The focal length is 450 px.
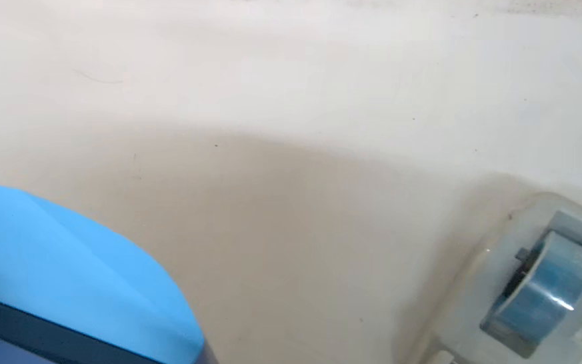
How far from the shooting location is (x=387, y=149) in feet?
1.130

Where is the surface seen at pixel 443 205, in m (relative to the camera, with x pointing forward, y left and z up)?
(0.321, -0.091, -0.014)

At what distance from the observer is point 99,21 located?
0.442m

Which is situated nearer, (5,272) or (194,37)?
(5,272)

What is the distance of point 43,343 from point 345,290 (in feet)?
0.624

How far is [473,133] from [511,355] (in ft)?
0.508

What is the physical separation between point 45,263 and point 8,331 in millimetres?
42

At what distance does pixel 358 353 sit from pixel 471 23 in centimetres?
26.8

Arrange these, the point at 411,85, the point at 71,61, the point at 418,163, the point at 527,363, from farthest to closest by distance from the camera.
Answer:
the point at 71,61
the point at 411,85
the point at 418,163
the point at 527,363

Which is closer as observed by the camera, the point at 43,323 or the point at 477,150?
the point at 43,323

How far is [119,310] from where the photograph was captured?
12.9cm

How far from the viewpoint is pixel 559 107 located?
1.178 feet

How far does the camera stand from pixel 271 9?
0.433m

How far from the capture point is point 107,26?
43.7cm

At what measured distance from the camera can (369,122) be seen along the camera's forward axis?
0.358 metres

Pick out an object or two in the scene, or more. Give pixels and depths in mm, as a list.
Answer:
- gift box [70, 343]: 139 mm
- grey-white tape dispenser [520, 333]: 241 mm

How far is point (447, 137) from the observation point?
34.9 cm

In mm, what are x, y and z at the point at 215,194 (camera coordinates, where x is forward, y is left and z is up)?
(327, 56, -9)
